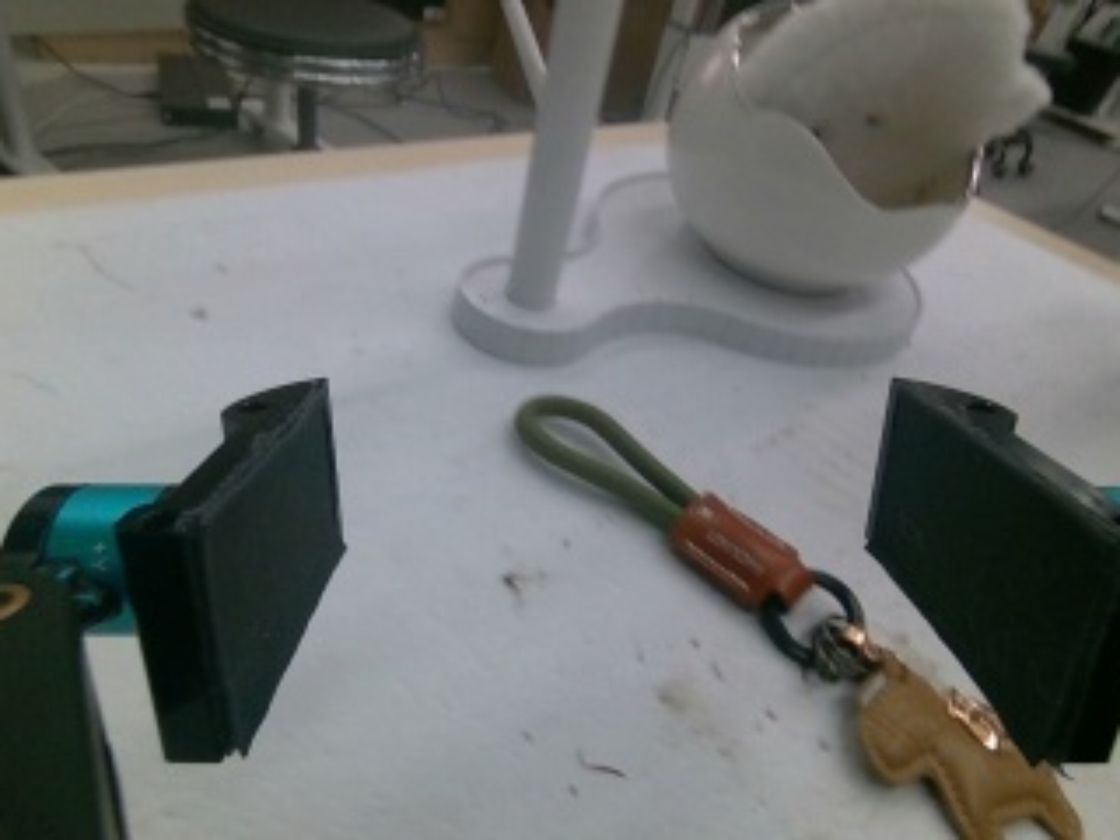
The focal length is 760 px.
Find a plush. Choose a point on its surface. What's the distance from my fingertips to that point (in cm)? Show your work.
Where the fingertips would meet: at (604, 470), depth ≈ 11.4 cm
Plush: at (901, 78), depth ≈ 28.6 cm
Forward = object depth - fingertip depth = 28.6 - 11.4 = 17.2 cm
Right of the fingertips ≈ 12.7 cm
Down from the fingertips ≈ -13.7 cm
Distance = sqrt(forward^2 + right^2 + down^2) = sqrt(17.2^2 + 12.7^2 + (-13.7)^2) = 25.4 cm
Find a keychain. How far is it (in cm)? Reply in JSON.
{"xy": [932, 736], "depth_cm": 18.6}
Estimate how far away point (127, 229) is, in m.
0.310
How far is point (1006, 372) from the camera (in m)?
0.361
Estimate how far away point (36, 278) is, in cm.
27.2
